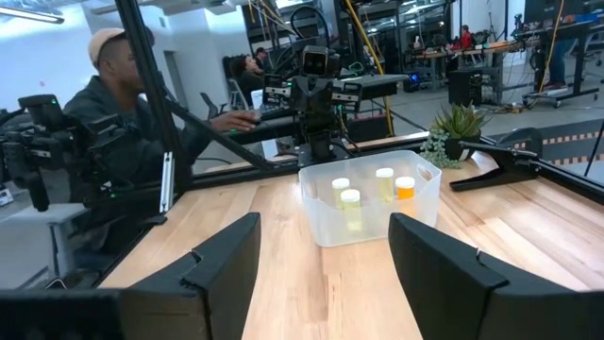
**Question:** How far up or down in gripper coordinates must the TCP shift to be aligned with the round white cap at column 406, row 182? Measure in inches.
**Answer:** Down 4.5 inches.

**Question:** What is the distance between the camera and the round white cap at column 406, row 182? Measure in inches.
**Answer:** About 17.3 inches.

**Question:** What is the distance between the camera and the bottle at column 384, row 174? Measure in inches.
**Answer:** About 19.1 inches.

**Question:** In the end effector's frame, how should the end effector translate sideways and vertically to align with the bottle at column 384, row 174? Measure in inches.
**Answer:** Right 4.8 inches, down 4.7 inches.

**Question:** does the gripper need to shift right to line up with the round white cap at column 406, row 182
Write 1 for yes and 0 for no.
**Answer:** 1

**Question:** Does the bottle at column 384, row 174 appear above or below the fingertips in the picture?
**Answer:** Above.

